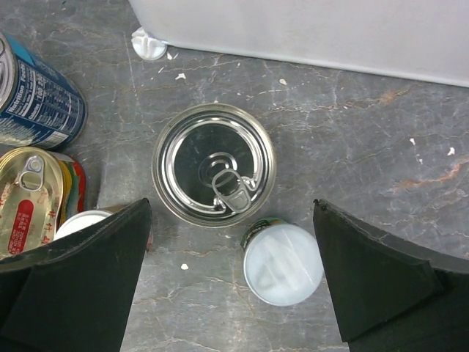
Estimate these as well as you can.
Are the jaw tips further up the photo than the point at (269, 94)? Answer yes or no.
No.

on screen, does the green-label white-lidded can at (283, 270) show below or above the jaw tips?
In the picture, the green-label white-lidded can at (283, 270) is below the jaw tips.

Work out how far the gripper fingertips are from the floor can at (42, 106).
Close to 7.3 inches.

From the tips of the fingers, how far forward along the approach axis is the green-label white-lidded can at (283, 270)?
Something like 0.3 inches.

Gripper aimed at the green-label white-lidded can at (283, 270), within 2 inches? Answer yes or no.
no

